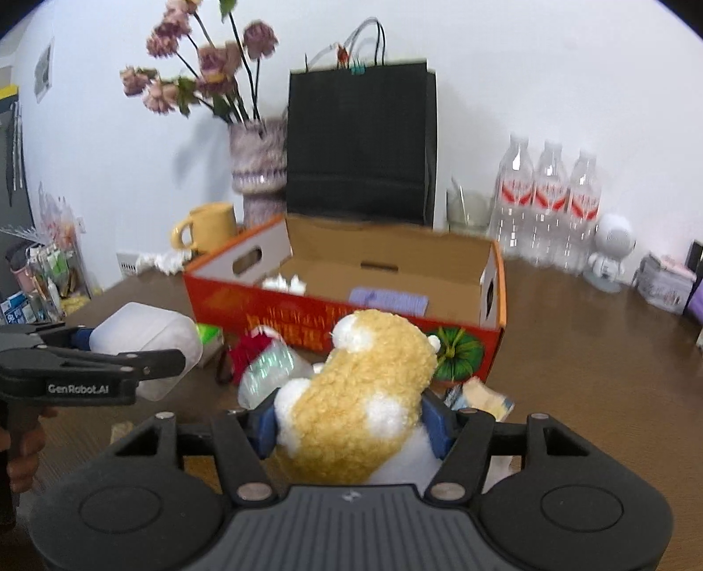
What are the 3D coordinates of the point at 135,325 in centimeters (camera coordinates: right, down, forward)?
(-15.6, 2.5, 20.1)

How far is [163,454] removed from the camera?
6.1 centimetres

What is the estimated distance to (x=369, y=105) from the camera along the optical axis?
1.537 ft

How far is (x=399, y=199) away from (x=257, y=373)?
378 mm

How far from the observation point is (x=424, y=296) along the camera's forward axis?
1.387ft

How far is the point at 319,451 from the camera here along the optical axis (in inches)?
3.92

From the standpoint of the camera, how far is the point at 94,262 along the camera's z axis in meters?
1.273

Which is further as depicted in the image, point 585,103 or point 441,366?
point 585,103

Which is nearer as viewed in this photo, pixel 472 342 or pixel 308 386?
pixel 308 386

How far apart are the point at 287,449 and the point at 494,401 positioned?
17.2 cm

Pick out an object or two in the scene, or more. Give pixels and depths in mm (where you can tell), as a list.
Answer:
- crumpled clear plastic cup [268,374]
- tub [148,343]
- snack packet [479,394]: 223 mm
- box [334,325]
- green pack [210,336]: 314 mm
- purple pack [391,301]

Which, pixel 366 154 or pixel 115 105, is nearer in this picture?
pixel 366 154

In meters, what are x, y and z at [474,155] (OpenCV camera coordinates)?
(0.220, -0.240, 0.537)

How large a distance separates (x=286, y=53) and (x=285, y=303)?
0.591m

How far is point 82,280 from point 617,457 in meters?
2.107

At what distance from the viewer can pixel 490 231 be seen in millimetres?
536

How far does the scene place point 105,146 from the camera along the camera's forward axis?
0.913 m

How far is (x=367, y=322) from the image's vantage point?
14.1 centimetres
